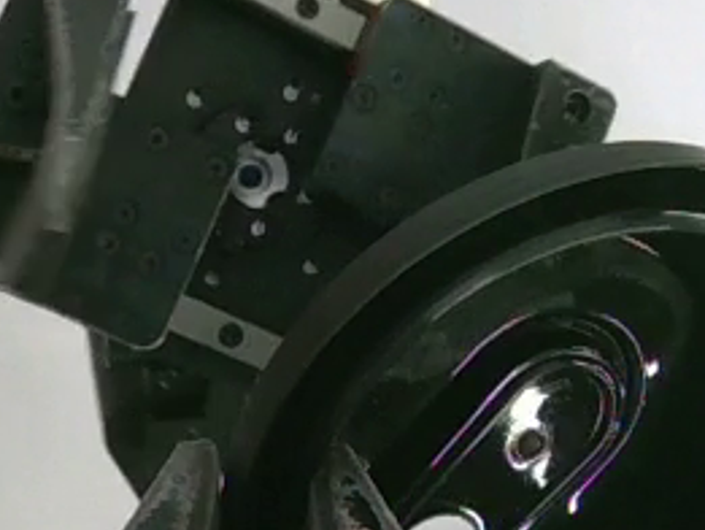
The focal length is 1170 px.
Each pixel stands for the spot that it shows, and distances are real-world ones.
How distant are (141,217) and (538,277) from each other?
0.142m

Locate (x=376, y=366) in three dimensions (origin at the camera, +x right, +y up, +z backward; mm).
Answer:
(2, -11, -127)

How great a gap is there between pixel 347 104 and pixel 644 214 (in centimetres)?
15.2

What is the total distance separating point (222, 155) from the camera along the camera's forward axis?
266mm

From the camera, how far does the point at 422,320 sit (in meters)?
0.126

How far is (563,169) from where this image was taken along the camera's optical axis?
128 mm

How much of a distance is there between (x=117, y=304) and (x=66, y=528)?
2.203 feet

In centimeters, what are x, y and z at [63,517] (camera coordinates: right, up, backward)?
(-22.3, -19.4, -87.6)

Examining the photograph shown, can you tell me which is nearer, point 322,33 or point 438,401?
point 438,401

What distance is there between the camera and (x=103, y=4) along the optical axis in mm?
229

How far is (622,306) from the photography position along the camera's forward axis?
0.490ft

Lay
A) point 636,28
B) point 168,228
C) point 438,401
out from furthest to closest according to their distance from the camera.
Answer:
point 636,28, point 168,228, point 438,401

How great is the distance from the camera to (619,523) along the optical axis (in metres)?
0.166

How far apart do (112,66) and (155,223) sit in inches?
2.12

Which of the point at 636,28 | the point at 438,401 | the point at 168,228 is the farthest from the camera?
the point at 636,28

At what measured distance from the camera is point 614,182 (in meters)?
0.128

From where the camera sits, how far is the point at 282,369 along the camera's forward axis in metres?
0.128

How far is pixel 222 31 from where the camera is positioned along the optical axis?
0.922 feet

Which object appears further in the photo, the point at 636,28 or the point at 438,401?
the point at 636,28

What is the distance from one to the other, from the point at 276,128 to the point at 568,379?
0.151 meters

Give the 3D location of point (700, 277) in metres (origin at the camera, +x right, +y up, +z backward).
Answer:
(0.043, -0.002, -0.148)
